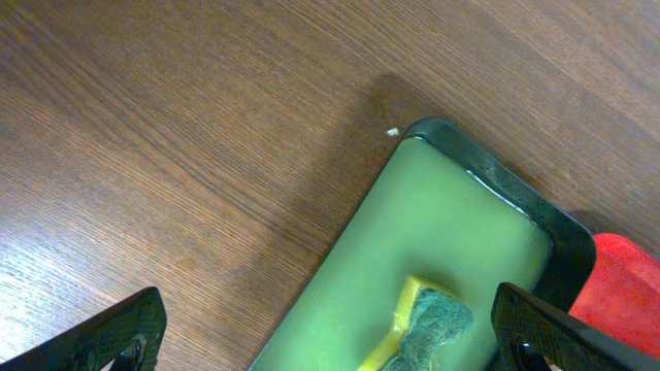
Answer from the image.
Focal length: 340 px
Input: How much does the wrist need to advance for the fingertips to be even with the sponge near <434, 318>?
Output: Approx. 4.5 in
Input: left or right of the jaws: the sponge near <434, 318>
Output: Right
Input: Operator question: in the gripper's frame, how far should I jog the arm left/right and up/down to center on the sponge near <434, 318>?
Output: Right 3.1 in; down 5.2 in
